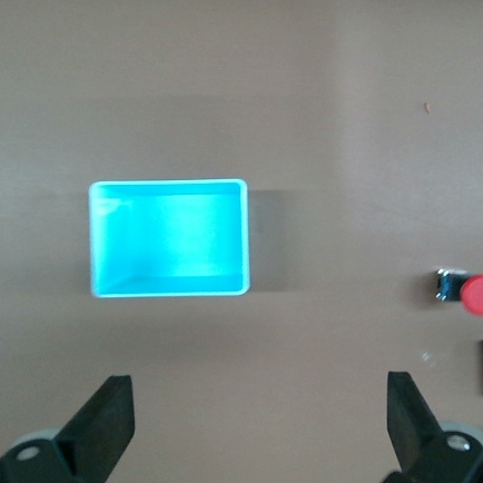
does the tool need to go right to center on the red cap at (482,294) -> yes
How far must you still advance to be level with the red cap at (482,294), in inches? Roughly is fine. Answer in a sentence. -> Along the tool axis, the red cap at (482,294) sits beyond the tool tip by 9 inches.
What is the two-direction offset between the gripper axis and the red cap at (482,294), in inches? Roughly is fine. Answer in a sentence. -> The in-plane displacement from the gripper axis to the red cap at (482,294) amounts to 7 inches to the right and 1 inch down.
